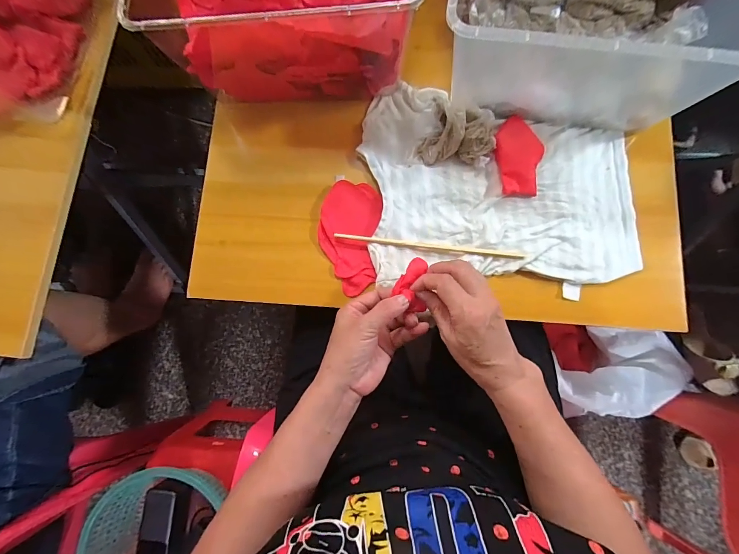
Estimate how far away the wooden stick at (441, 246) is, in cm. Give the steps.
Endpoints: (333, 237), (524, 257)
Actual size ≈ 23.4 cm
Apparent size = sqrt((524 - 333)^2 + (257 - 237)^2) = 192 px
Focal length ≈ 340 px
Distance = focal length * actual size / apparent size = 340 * 23.4 / 192 = 41.4 cm
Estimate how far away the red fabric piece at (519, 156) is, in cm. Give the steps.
Endpoints: (520, 117), (515, 196)
Actual size ≈ 9.9 cm
Apparent size = sqrt((520 - 515)^2 + (196 - 117)^2) = 79 px
Distance = focal length * actual size / apparent size = 340 * 9.9 / 79 = 42.6 cm
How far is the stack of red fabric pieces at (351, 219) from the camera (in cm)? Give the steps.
Endpoints: (357, 183), (347, 296)
Actual size ≈ 14.2 cm
Apparent size = sqrt((357 - 347)^2 + (296 - 183)^2) = 113 px
Distance = focal length * actual size / apparent size = 340 * 14.2 / 113 = 42.7 cm
